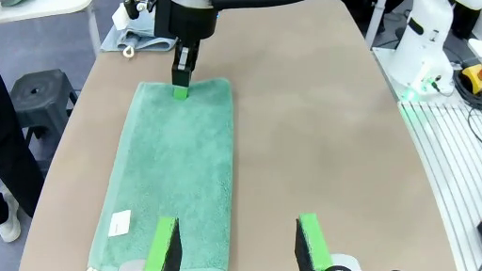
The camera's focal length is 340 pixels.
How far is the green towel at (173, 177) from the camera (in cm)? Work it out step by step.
Physical span ≈ 17.4 cm
Opposite edges: (111, 174), (230, 181)
Apparent span = sqrt((230 - 111)^2 + (181 - 174)^2) = 119 px
Depth = focal length * physical span / apparent span = 340 * 17.4 / 119 = 49.7 cm
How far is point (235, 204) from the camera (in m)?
0.46
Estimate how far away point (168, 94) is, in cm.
59.0
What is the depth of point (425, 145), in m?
0.74
